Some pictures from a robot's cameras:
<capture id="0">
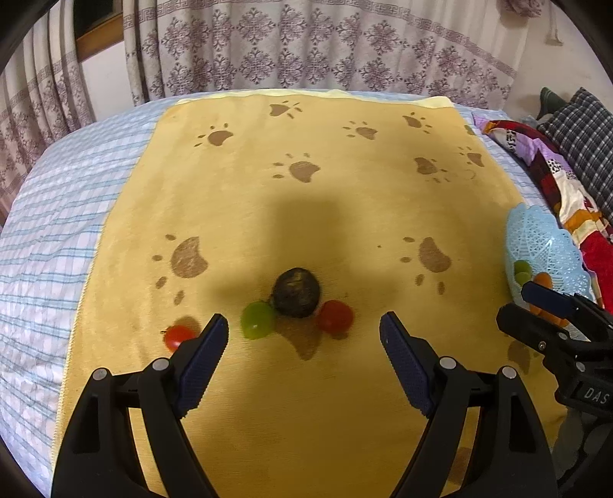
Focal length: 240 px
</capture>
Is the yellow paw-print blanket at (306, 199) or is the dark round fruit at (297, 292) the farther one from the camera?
The yellow paw-print blanket.

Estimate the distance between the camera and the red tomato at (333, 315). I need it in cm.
17.6 centimeters.

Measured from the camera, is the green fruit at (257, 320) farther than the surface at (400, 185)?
No.

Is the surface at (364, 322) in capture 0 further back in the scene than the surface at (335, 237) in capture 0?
No.

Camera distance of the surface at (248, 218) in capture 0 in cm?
23.7 centimeters.

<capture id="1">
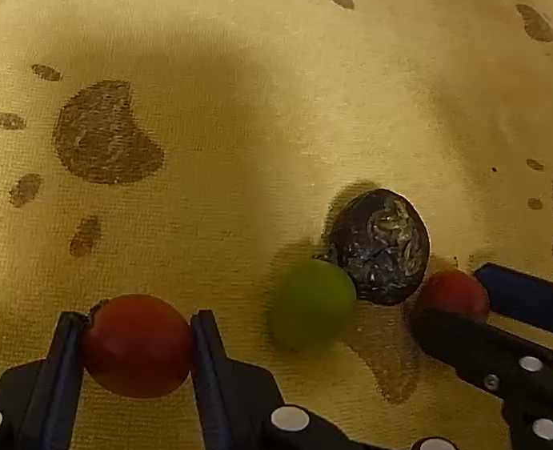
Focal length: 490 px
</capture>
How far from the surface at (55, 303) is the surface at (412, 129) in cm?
17.2 centimeters.

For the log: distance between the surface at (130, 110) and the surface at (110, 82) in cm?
1.5 centimeters.

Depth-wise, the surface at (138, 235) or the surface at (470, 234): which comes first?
The surface at (138, 235).

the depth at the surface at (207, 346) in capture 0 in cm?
8.8 centimeters.

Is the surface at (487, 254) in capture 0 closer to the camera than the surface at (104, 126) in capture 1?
No.

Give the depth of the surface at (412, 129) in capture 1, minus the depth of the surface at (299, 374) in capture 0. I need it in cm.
5.9 centimeters.

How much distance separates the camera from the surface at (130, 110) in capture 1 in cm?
16.8 centimeters.

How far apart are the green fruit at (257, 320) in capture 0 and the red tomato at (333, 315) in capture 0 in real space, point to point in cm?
5.8 centimeters.

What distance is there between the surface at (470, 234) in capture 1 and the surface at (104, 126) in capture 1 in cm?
16.0 centimeters.

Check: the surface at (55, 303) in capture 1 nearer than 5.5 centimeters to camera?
No.

